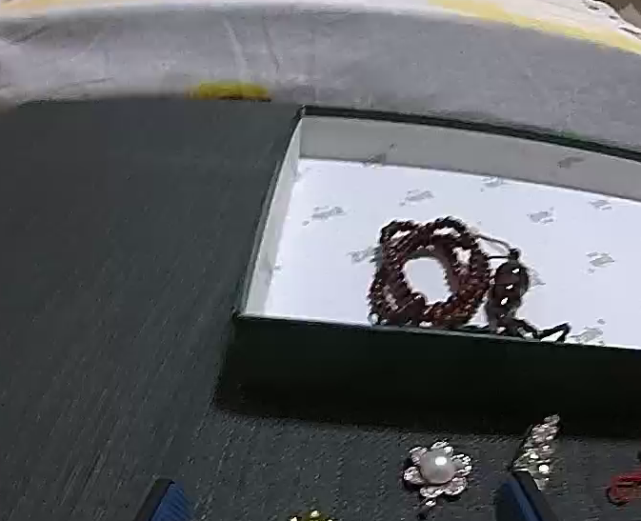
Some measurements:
In this image, the depth of the point at (x=137, y=88) is roughly fifty-six centimetres.
The depth offset of the point at (x=10, y=4) relative to the point at (x=429, y=448) is forty-nine centimetres.
Along the camera's viewing axis, the point at (x=341, y=390) is nineteen centimetres out.
The camera sees the point at (x=542, y=476) at a depth of seventeen centimetres.
Comparing the point at (x=454, y=373) and the point at (x=8, y=270), the smaller distance from the camera belongs to the point at (x=454, y=373).
